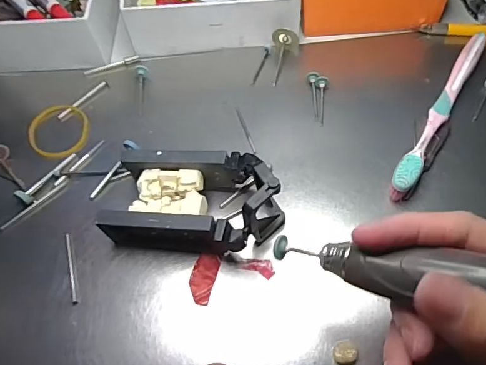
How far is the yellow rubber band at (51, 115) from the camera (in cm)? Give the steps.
Endpoints: (27, 132), (89, 132)
True span ≈ 4.3 cm
Apparent span = 89 - 27 = 62 px
Focal length ≈ 420 px
Distance from the camera = focal length × true span / apparent span = 420 × 4.3 / 62 = 29.1 cm
